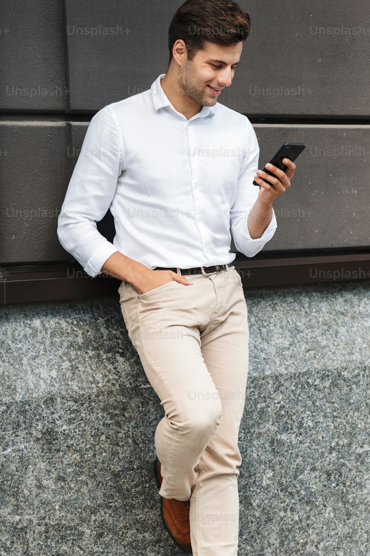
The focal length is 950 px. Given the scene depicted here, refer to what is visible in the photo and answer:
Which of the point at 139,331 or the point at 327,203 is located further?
the point at 327,203

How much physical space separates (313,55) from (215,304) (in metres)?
1.72

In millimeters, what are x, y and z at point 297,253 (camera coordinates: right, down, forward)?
(594, -128, 5045)

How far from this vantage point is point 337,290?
4.78 meters

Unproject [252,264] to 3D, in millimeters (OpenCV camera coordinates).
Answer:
(324, -64, 4568)

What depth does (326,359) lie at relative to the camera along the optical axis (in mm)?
4641

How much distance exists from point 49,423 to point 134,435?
16.1 inches

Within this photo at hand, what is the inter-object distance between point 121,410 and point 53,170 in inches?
44.8

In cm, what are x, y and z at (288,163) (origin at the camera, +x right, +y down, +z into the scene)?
(41, -45, 378)

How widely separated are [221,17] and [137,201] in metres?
0.81

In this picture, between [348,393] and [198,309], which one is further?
[348,393]

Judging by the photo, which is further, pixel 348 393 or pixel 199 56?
pixel 348 393

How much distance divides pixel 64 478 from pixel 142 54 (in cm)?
201

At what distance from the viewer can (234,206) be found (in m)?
4.27

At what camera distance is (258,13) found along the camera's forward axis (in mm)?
4863

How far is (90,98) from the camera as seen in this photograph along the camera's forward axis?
4.43 metres

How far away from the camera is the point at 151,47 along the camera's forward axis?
4586mm

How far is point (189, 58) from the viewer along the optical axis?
3.92 m

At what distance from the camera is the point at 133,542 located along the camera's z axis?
4130 millimetres

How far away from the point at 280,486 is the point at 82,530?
100cm

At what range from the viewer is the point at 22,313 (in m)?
4.03
